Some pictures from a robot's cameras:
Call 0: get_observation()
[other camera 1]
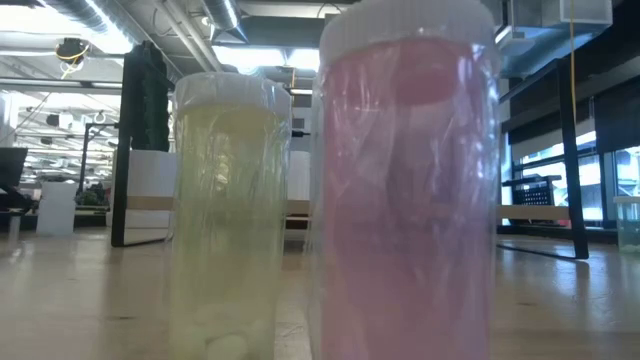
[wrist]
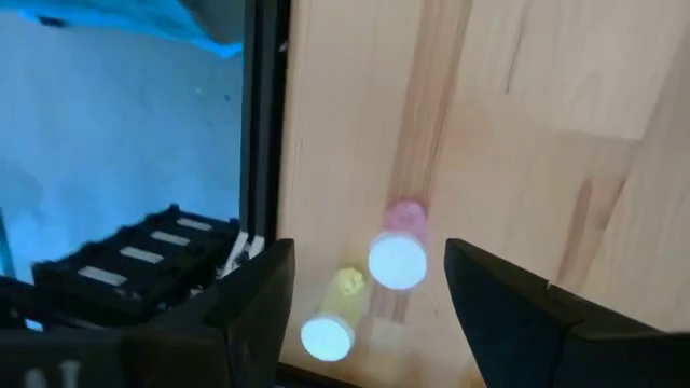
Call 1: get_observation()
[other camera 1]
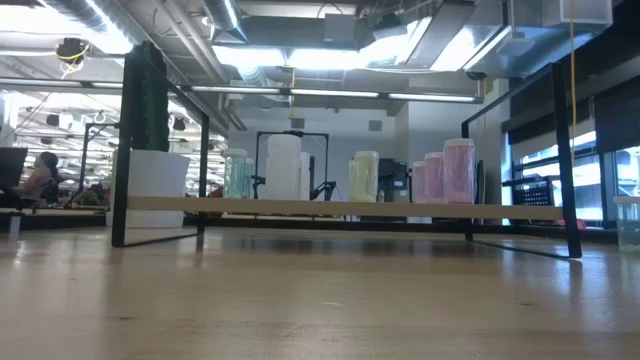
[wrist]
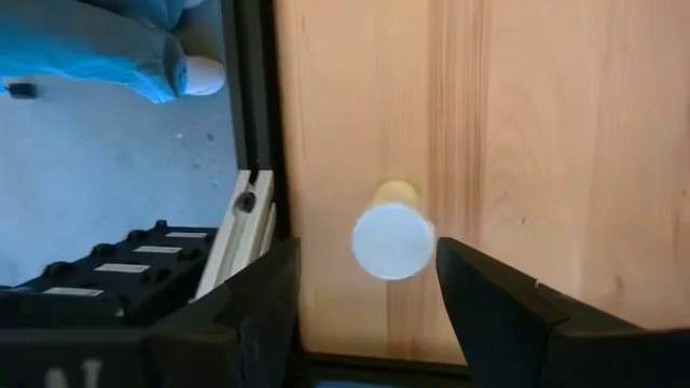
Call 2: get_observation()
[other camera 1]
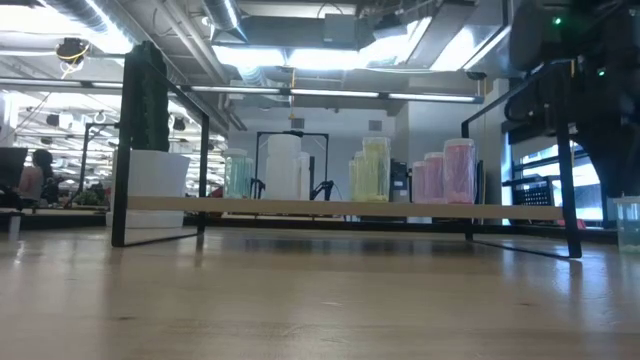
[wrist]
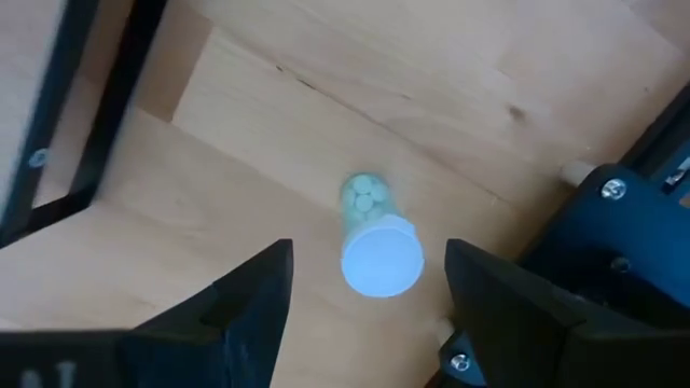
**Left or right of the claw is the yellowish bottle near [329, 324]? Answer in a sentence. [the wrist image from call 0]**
With the gripper as reference, the yellowish bottle near [329, 324] sits to the left.

